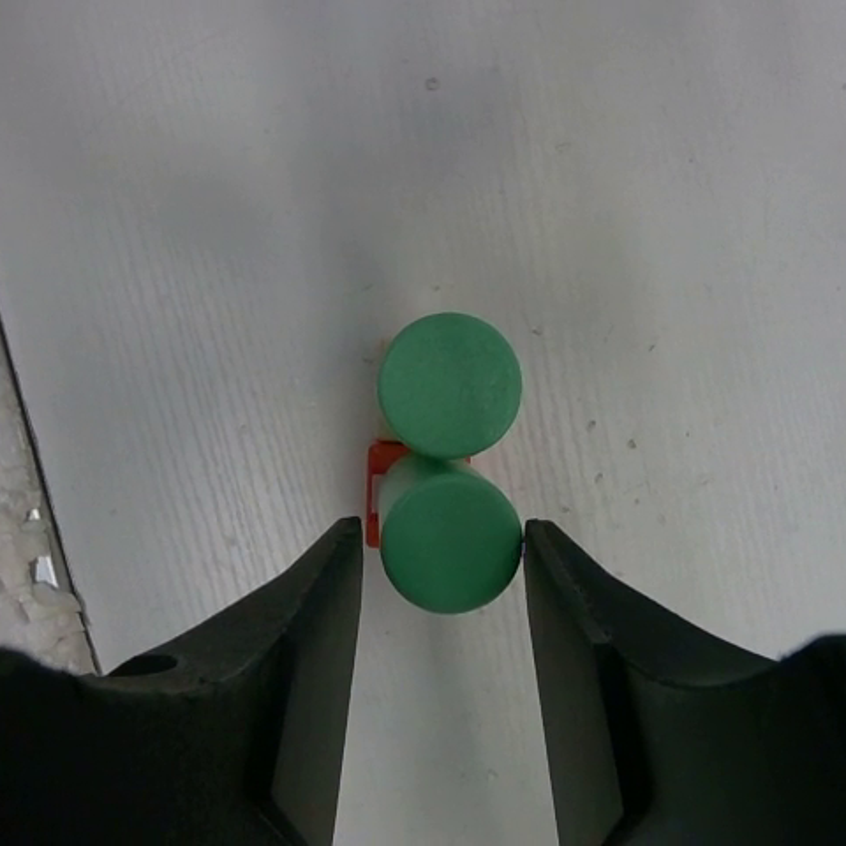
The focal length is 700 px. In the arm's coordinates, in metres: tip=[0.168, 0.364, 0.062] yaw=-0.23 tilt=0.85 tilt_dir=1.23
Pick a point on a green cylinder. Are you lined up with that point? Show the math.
Green cylinder: pixel (448, 524)
Spot straight below the gripper: (449, 517)
Error right in the picture ≈ -0.002 m
Error up in the picture ≈ 0.001 m
Picture right, in the arm's axes = (cos(yaw), sin(yaw)) = (cos(-0.23), sin(-0.23)) = (0.974, -0.228)
Picture up, in the arm's axes = (-sin(yaw), cos(yaw)) = (0.228, 0.974)
Move = error right × picture right + error up × picture up = -0.002 × (0.974, -0.228) + 0.001 × (0.228, 0.974) = (-0.002, 0.001) m
Target = tip + move = (0.168, 0.364) + (-0.002, 0.001) = (0.166, 0.365) m
Length of the move = √((-0.002)² + 0.001²) = 0.002 m
Lined up (within 0.02 m)? 0.002 < 0.02, so yes
